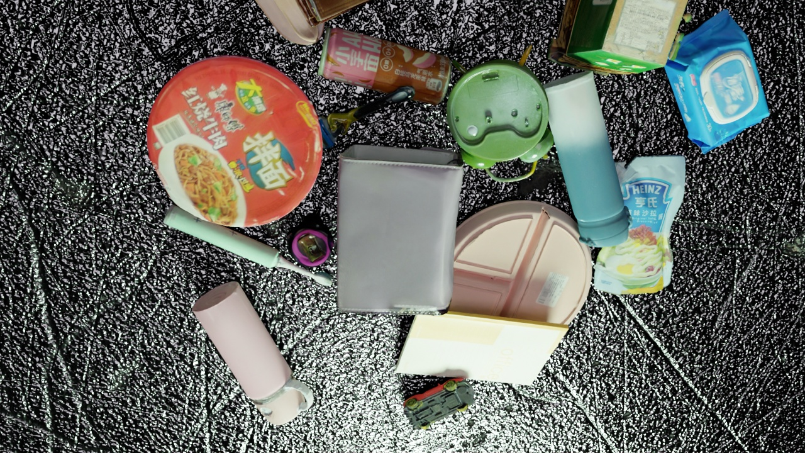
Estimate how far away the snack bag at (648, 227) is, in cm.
78.0
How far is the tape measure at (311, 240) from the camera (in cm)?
73.4
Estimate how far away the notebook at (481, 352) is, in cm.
79.5
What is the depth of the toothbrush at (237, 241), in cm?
73.5
